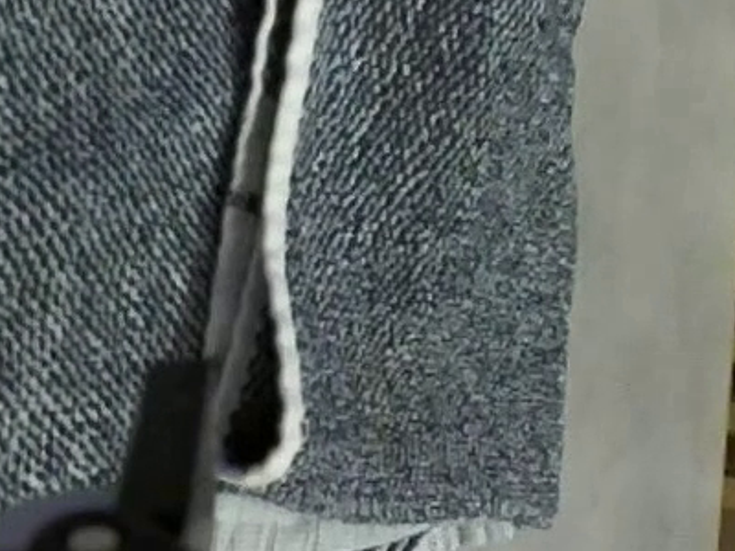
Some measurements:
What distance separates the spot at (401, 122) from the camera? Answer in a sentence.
The distance from the camera to the spot at (401, 122) is 341 mm.

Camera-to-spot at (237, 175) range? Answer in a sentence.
In camera coordinates, the spot at (237, 175) has a depth of 314 mm.

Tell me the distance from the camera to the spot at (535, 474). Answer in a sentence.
The z-distance from the camera to the spot at (535, 474) is 435 mm.

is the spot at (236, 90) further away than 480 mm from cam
nope

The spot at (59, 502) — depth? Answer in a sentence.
From the lens, the spot at (59, 502) is about 276 mm away.

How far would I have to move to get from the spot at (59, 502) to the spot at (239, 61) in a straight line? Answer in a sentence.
distance from the spot at (59, 502) to the spot at (239, 61) is roughly 109 mm

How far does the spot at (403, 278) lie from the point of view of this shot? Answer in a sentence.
Measured from the camera, the spot at (403, 278) is 354 mm away.

